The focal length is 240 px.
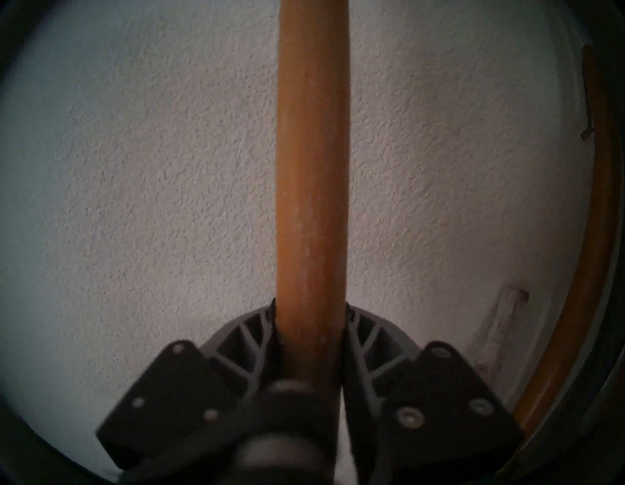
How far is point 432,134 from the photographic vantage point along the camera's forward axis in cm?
15.6

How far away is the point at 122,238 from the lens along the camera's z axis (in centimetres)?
16.4

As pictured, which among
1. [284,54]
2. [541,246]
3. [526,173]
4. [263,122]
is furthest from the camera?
[541,246]

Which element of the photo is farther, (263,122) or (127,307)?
(127,307)

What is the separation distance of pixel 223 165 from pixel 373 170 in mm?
102

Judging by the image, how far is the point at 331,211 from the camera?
0.08 meters

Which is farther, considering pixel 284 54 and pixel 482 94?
pixel 482 94

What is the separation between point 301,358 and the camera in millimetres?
93

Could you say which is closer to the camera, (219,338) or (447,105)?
(219,338)

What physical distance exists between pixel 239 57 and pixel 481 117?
0.17 m

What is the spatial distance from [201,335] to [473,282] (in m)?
0.24

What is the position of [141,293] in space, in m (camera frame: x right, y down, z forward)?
(-0.139, 0.043, 0.179)

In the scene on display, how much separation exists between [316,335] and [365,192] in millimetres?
109

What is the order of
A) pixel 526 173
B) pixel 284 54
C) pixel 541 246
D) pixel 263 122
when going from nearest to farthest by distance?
pixel 284 54
pixel 263 122
pixel 526 173
pixel 541 246

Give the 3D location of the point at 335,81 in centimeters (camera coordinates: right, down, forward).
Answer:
(0.8, -5.4, 7.5)

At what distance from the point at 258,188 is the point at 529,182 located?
22.0 centimetres

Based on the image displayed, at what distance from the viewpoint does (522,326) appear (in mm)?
220

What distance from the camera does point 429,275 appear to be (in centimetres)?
18.9

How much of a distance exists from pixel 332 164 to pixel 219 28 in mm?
135

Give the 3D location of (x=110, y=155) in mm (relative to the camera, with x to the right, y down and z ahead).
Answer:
(-142, -61, 146)

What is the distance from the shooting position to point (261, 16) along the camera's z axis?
0.414 ft

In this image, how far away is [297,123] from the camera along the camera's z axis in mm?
77

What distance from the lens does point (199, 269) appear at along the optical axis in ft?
0.58
